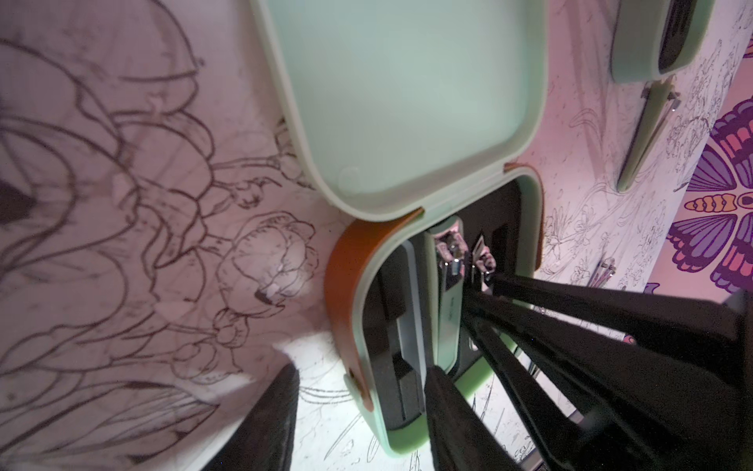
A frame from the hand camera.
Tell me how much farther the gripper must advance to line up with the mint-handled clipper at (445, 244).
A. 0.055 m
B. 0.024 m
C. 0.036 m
B
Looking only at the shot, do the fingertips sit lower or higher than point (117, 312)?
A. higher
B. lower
B
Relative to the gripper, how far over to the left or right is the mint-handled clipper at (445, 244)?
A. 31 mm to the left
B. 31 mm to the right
B
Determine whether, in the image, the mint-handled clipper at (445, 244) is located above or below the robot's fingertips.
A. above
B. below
A
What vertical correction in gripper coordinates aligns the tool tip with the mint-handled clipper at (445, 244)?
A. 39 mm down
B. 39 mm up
B
